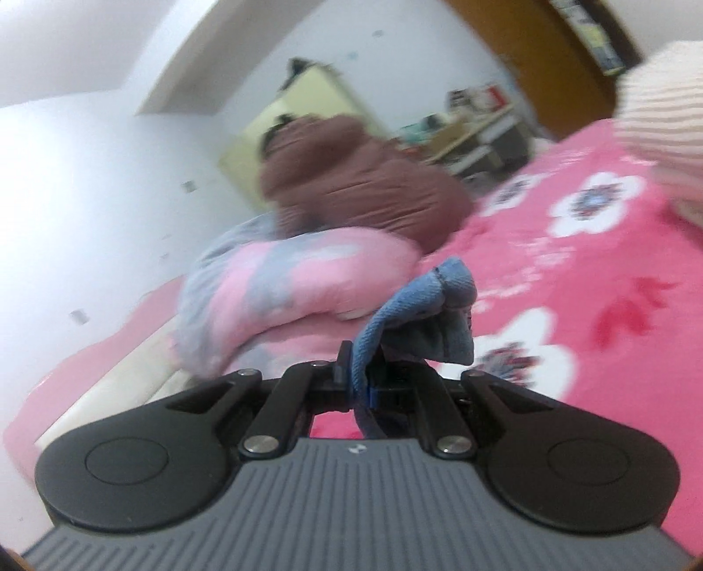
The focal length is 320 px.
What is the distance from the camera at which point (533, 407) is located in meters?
0.07

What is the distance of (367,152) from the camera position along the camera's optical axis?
1.05 meters

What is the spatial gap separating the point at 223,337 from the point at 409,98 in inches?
82.16

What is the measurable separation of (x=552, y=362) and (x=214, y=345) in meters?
0.87

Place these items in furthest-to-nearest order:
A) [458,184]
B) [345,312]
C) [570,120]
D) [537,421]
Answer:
[570,120] > [458,184] > [345,312] > [537,421]

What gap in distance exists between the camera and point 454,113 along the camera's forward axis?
6.709 feet

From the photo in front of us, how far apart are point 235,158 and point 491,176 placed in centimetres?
182.7

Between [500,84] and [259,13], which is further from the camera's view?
[259,13]

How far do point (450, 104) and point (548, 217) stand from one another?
1830mm

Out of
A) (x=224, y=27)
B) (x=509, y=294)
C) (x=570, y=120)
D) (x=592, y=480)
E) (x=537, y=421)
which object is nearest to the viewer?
(x=592, y=480)

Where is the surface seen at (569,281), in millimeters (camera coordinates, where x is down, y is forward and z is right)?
(17, 417, 315)

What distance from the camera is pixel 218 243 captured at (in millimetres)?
1155

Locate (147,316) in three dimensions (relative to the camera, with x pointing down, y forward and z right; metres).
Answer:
(0.216, 1.288, -0.973)

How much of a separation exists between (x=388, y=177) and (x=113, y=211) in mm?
1510

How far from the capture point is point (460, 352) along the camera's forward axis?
11.8 cm

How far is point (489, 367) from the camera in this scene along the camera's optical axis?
40.9 centimetres

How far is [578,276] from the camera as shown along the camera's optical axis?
1.339 feet

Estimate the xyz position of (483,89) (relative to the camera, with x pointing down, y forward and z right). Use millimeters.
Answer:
(-1166, 1782, 810)

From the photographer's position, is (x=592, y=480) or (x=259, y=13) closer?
(x=592, y=480)

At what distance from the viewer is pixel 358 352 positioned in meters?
0.10

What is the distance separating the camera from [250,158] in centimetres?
225.9

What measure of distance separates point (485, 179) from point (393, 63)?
1.13 m

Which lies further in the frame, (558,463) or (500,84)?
(500,84)
